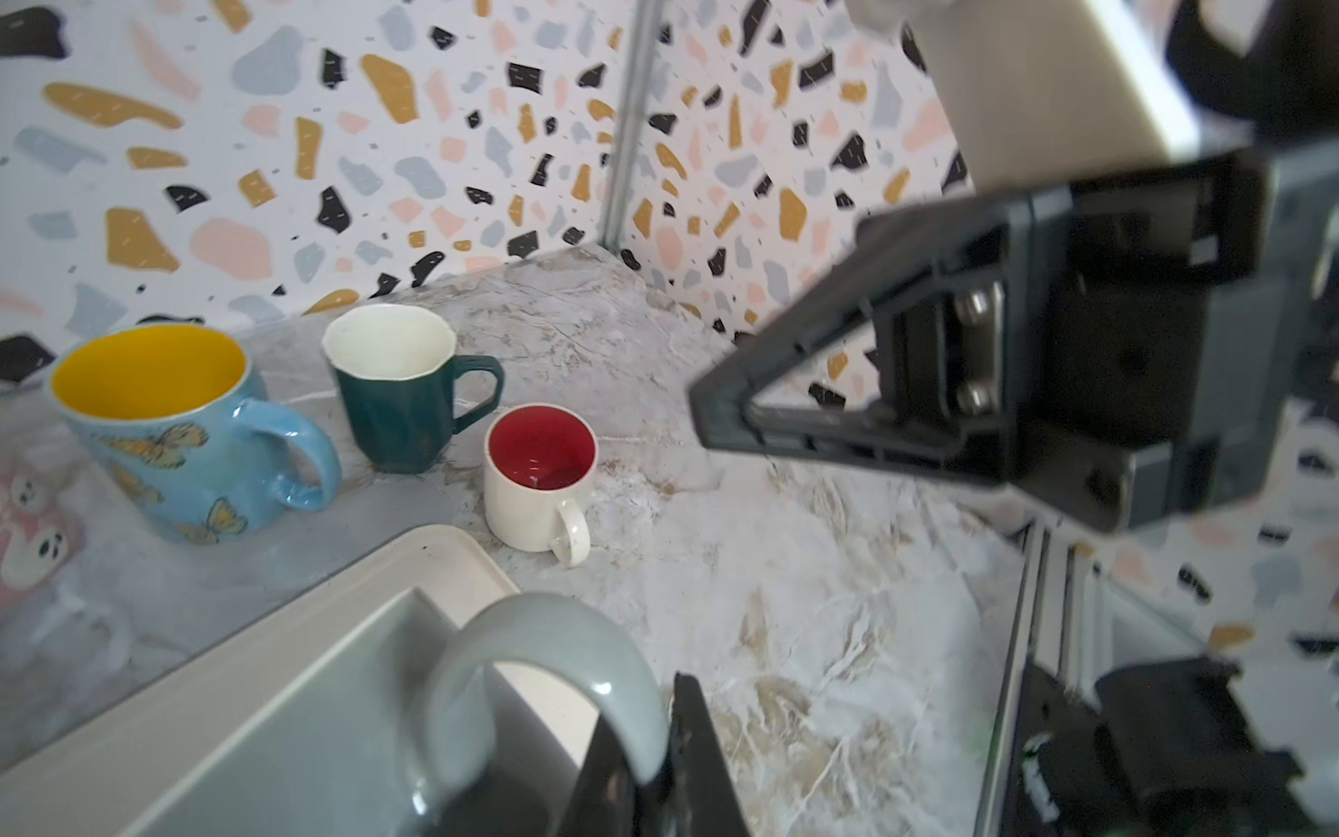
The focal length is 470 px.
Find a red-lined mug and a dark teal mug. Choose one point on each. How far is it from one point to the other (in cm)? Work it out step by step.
Red-lined mug: pixel (541, 448), depth ≈ 39.8 cm
Dark teal mug: pixel (388, 347), depth ≈ 36.7 cm
Difference in the image plane ≈ 13.5 cm
Depth difference = 39.8 − 36.7 = 3.1 cm
Distance = √(difference in the image plane² + depth difference²) = √(13.5² + 3.1²) = 13.9 cm
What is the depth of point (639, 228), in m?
0.778
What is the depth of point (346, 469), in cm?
38.6
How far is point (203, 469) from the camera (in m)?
0.278
